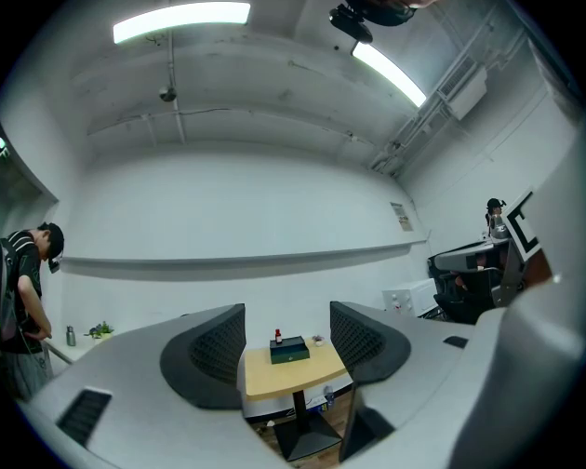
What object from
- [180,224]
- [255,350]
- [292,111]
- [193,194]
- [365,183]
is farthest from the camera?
[365,183]

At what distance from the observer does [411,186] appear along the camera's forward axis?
250.8 centimetres

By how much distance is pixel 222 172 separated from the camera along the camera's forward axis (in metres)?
1.362

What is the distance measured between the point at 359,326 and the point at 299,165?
1.998m

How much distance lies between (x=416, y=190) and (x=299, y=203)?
112.65 inches

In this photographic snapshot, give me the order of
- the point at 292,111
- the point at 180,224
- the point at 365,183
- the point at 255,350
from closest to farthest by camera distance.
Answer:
the point at 255,350 → the point at 180,224 → the point at 292,111 → the point at 365,183

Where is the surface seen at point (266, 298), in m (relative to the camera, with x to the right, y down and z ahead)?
(-0.228, 0.549, 1.136)

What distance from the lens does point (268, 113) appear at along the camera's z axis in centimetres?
139.6

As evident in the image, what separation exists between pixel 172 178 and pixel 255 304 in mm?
1523

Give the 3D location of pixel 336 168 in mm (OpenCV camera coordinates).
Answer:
(682, -1036, 2044)

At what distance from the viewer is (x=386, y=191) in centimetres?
232.6

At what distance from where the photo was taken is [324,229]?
143.1 cm

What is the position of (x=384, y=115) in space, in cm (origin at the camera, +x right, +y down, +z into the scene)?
(143.5, -185.9, 156.9)

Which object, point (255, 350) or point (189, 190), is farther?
point (189, 190)

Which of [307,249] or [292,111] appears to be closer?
[307,249]

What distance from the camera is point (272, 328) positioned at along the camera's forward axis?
103.5cm

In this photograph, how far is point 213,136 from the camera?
4.887 feet

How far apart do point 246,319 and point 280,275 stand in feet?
1.575

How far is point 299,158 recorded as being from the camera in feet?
6.094

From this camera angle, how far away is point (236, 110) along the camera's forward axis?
4.168 ft

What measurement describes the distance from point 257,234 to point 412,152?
3433 millimetres

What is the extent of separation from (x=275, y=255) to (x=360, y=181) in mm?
1896

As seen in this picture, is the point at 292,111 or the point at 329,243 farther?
the point at 292,111
